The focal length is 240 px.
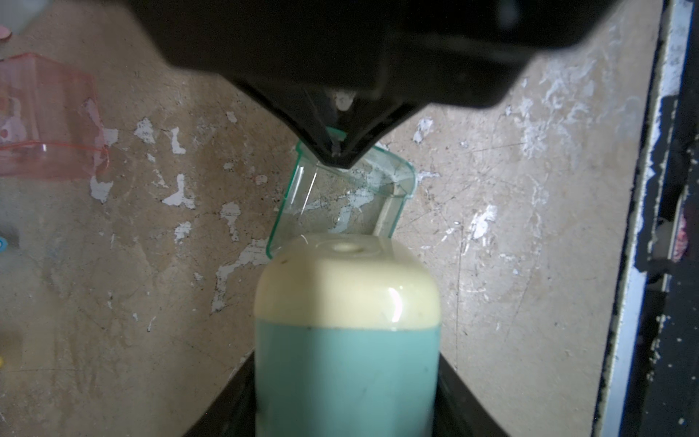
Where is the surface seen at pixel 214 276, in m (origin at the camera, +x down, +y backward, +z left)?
(0.037, -0.155, 0.084)

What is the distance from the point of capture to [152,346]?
0.536ft

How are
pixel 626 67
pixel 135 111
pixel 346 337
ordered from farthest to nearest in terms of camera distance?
pixel 135 111, pixel 626 67, pixel 346 337

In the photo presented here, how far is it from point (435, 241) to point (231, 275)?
0.411ft

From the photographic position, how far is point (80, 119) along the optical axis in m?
0.160

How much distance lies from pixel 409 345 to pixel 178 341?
6.55 inches

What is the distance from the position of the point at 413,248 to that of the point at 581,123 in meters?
0.105

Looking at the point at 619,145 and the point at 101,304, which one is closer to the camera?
the point at 619,145

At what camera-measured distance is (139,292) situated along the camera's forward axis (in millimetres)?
162

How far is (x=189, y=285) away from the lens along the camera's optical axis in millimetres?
158

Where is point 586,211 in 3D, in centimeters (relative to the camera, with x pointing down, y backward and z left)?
(-0.1, -12.9, -12.7)

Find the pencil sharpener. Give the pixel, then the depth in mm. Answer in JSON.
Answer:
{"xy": [346, 287], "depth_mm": 63}

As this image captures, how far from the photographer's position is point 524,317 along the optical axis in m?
0.136

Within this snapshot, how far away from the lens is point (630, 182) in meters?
0.126

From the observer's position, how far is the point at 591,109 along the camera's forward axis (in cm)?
12.6

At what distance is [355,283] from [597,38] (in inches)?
6.76

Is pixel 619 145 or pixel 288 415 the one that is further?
pixel 619 145

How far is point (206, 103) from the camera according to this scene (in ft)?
0.490
